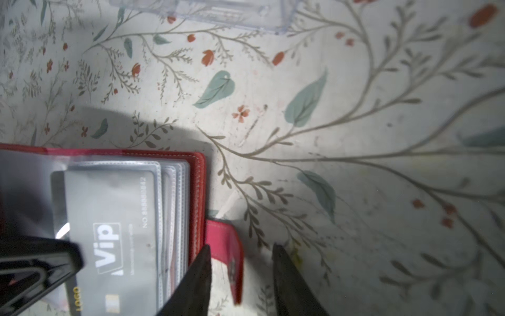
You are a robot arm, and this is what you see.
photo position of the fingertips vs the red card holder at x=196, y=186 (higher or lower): lower
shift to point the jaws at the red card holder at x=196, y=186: left 3 cm, then up 2 cm
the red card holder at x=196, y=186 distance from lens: 11 cm
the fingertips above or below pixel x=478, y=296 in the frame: above
